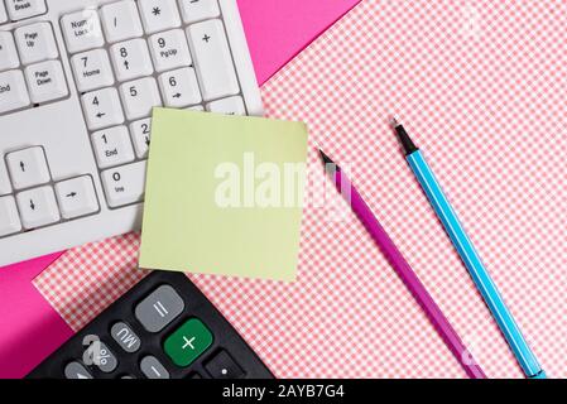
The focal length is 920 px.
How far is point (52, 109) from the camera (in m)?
0.44
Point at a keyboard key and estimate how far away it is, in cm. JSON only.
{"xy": [212, 59], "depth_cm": 43.4}
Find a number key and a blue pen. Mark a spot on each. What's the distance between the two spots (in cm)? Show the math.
Number key: at (131, 59), depth: about 43.1 cm
Blue pen: at (469, 255), depth: about 46.6 cm
Difference in the image plane: about 18.9 cm
Depth difference = 46.6 - 43.1 = 3.5 cm
Distance = sqrt(difference in the image plane^2 + depth difference^2) = sqrt(18.9^2 + 3.5^2) = 19.2 cm
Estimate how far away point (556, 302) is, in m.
0.47
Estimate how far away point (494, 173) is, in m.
0.47
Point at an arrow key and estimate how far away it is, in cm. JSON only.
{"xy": [77, 197], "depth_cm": 43.3}
